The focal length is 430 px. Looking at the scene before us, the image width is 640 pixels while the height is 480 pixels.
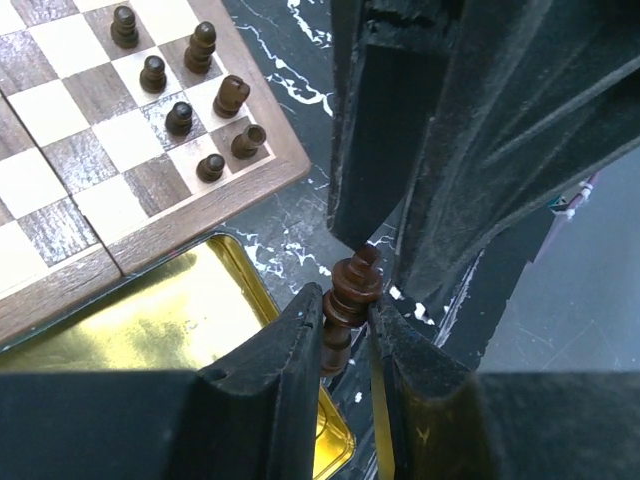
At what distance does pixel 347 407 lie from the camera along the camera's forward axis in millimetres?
340

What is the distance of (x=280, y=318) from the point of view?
4.37 inches

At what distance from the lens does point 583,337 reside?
0.45 m

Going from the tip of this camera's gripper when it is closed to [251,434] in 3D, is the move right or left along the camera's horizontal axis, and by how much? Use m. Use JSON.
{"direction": "left", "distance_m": 0.016}

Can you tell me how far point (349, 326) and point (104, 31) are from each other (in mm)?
245

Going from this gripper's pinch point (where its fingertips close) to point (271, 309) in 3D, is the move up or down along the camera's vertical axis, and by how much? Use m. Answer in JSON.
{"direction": "down", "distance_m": 0.026}

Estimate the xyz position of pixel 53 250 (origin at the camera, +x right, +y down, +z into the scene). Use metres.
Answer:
(-0.147, 0.006, 0.249)

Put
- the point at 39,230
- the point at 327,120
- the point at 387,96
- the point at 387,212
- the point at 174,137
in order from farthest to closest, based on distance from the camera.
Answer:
the point at 327,120 > the point at 174,137 > the point at 39,230 > the point at 387,212 > the point at 387,96

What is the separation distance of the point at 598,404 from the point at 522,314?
1.412 feet

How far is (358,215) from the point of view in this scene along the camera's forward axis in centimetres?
12.2

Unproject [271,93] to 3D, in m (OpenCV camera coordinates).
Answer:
(-0.033, -0.102, 0.306)

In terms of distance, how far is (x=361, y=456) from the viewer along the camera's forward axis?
338 millimetres

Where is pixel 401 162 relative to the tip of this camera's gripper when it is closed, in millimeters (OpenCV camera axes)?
(14, -41, -29)

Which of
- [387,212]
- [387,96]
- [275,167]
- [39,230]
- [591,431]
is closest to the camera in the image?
[591,431]

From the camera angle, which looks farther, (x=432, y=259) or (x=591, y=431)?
(x=432, y=259)

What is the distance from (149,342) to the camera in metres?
0.28

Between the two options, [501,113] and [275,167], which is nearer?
[501,113]

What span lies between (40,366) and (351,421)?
21.5cm

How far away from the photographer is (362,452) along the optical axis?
33.9 cm

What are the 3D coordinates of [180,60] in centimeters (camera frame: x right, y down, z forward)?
(-8.9, -11.5, 28.4)

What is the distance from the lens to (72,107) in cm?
25.8

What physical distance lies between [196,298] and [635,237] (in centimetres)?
51.3

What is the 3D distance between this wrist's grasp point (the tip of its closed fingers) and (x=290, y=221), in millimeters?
187

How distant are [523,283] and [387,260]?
6.29 inches

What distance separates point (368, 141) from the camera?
0.11 m
